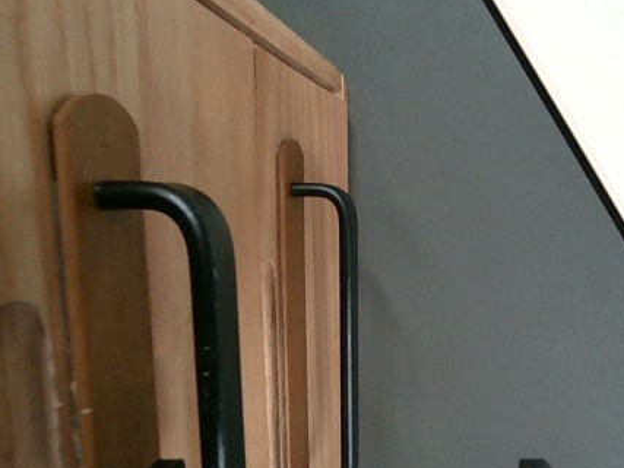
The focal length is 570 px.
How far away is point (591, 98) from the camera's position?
1.164 feet

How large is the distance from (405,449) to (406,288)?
0.411 ft

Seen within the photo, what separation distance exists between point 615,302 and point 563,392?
74 millimetres

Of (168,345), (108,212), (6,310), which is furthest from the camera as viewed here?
(168,345)

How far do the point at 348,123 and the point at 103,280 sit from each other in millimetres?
281

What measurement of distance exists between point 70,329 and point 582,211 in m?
0.328

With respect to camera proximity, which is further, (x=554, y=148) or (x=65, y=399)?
(x=554, y=148)

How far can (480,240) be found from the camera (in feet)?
1.265

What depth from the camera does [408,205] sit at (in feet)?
1.312

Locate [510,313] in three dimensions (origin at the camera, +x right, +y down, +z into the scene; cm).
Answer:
(14.1, 5.6, 38.3)

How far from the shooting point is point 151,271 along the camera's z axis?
0.173m

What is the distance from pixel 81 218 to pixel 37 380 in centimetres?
3.9

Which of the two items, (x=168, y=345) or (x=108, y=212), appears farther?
(x=168, y=345)

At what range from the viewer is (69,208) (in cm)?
14.2

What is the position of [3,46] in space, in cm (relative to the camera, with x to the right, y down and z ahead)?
(-6.4, -3.9, 12.9)

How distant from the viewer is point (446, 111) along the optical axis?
0.386 m

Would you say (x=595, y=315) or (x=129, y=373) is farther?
(x=595, y=315)

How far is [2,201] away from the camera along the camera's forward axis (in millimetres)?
128

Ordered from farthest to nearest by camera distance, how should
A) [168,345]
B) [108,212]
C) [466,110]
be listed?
[466,110]
[168,345]
[108,212]

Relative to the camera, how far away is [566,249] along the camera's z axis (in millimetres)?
368

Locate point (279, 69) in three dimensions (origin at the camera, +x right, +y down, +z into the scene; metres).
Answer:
(-0.014, -0.078, 0.279)

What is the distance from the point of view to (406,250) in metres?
0.402
